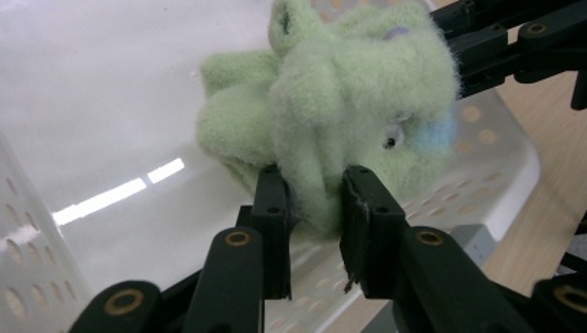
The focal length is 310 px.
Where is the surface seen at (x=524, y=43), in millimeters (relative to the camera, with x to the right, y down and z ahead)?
(80, -42, 108)

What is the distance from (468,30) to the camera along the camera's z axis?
0.135 metres

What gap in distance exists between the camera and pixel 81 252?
0.137m

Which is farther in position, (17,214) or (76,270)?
(76,270)

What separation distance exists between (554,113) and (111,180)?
0.441 metres

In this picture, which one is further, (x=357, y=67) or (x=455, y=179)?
(x=455, y=179)

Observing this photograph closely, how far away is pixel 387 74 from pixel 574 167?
14.74 inches

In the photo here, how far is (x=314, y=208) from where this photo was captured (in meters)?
0.092

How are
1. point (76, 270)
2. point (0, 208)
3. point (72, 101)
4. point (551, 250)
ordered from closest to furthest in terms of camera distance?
point (0, 208) < point (76, 270) < point (72, 101) < point (551, 250)

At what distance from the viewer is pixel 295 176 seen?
0.292 feet

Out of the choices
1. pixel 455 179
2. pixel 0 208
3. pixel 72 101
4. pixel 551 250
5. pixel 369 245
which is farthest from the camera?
pixel 551 250

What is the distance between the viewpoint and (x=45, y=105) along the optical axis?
0.490ft

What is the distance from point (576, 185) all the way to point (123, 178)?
417 mm

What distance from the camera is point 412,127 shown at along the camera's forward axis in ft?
0.327

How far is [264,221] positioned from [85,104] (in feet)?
0.457

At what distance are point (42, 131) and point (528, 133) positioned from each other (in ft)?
1.322

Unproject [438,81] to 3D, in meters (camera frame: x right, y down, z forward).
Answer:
(0.042, -0.025, 0.090)

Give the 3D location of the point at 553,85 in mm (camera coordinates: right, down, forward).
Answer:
(309, -96, 373)

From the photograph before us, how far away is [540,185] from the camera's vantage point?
0.302m

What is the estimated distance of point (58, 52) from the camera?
159mm

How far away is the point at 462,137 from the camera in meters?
0.179

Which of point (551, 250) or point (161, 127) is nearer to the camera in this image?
point (161, 127)

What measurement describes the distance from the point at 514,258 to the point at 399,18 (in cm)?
24.5
